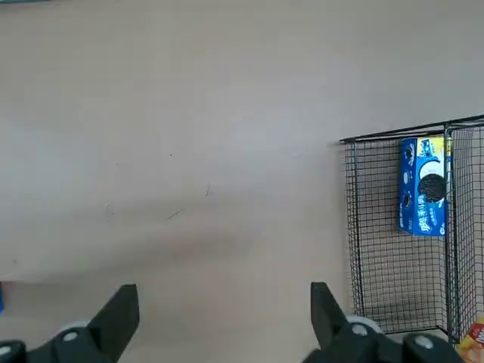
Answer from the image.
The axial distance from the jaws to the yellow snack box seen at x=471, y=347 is 19 centimeters.
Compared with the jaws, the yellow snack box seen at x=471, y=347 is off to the right.
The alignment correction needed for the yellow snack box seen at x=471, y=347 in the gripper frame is 29 centimeters right and 18 centimeters down.
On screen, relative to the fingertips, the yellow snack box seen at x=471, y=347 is lower.
